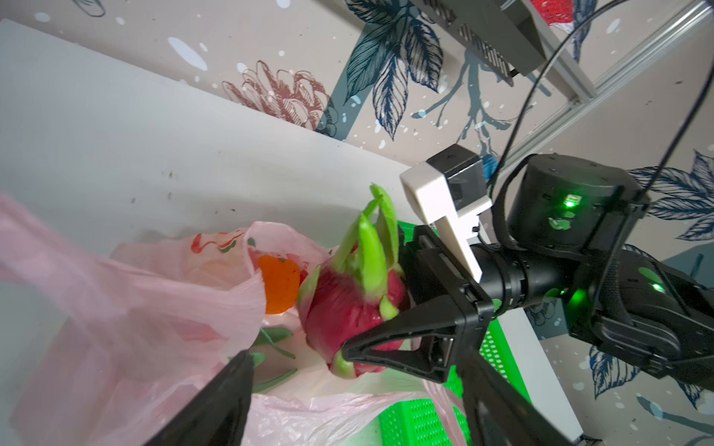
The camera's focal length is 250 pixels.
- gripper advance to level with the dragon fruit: 6.5 centimeters
